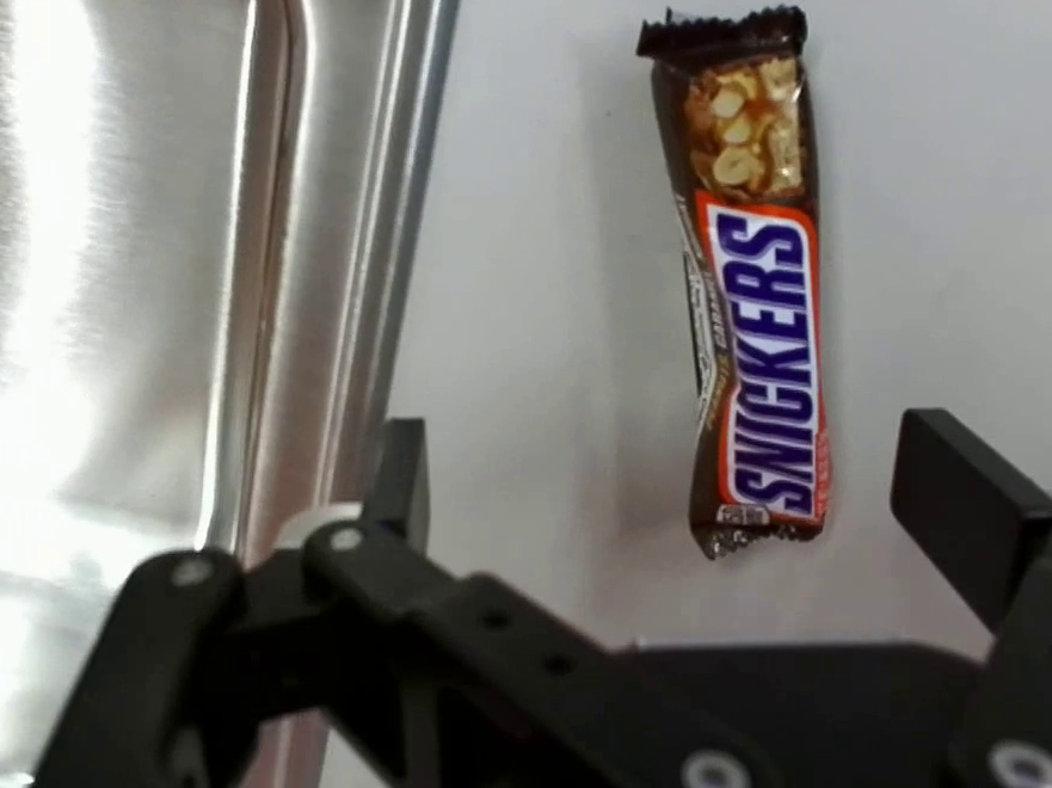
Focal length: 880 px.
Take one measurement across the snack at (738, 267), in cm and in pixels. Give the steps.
Physical size ≈ 12.8 cm
Opposite edges: (720, 19), (758, 538)
Size in pixels = sqrt((758 - 720)^2 + (538 - 19)^2) = 520 px
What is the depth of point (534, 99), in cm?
20.2
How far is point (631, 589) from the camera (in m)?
0.25
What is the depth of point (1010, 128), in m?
0.20
